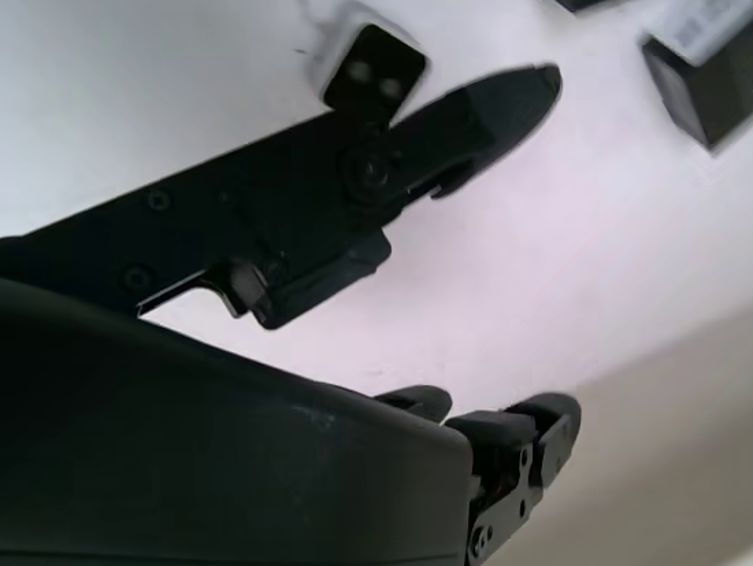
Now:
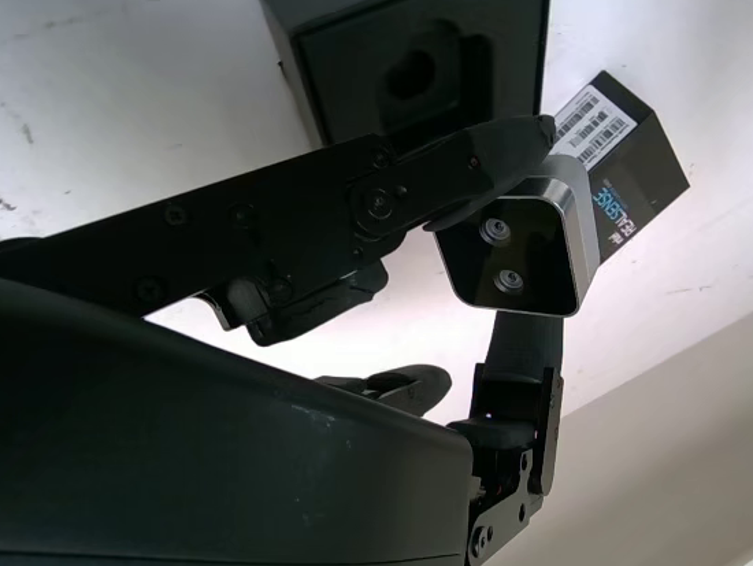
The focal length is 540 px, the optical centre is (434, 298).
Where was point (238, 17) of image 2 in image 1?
out of view
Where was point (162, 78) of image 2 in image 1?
out of view
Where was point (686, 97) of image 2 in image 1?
out of view
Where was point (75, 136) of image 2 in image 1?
out of view
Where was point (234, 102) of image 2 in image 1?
out of view
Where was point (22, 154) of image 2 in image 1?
out of view
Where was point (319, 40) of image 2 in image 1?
out of view
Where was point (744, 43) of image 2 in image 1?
out of view
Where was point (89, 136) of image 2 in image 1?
out of view
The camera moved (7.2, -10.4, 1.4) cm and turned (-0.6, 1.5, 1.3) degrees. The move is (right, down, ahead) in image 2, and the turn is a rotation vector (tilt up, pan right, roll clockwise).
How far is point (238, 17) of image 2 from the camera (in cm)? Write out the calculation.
Match in image 1: out of view, so can't triangulate
Estimated depth ≈ 17.4 cm
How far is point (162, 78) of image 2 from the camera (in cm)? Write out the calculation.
Match in image 1: out of view, so can't triangulate
Estimated depth ≈ 17.7 cm
